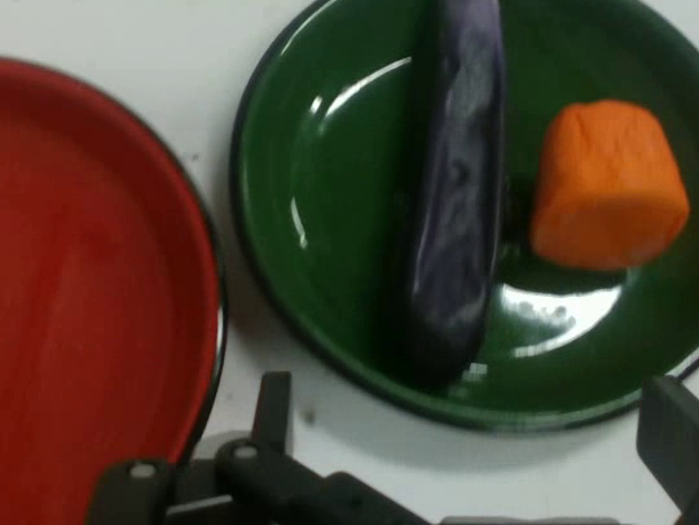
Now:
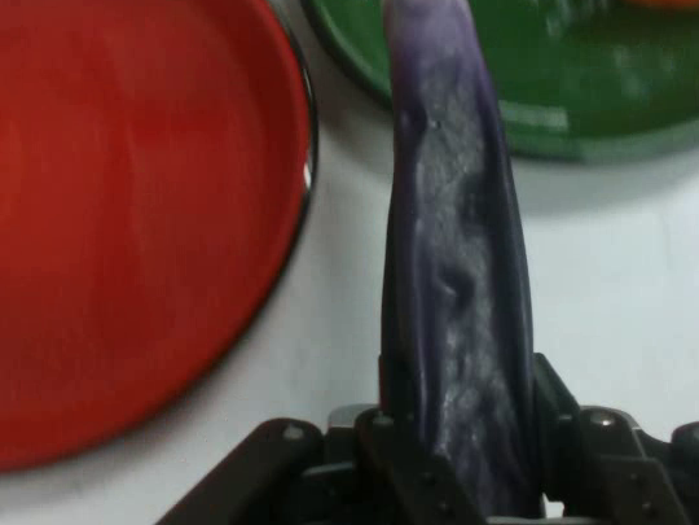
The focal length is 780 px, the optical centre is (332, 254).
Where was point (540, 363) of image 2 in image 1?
out of view
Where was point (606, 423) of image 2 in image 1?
out of view
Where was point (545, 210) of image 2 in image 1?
[436, 453]
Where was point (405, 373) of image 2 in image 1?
out of view
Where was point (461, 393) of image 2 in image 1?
out of view
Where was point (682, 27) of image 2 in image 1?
[587, 291]
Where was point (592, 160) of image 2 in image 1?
[483, 421]
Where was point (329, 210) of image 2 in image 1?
[226, 419]
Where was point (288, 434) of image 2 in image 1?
on the gripper
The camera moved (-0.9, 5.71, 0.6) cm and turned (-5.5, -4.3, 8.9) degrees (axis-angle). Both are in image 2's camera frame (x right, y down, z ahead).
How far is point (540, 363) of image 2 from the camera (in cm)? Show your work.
Match in image 1: out of view, so can't triangulate
Depth by eye ≈ 16.8 cm
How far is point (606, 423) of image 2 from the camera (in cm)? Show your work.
Match in image 1: out of view, so can't triangulate
Depth by eye ≈ 13.6 cm
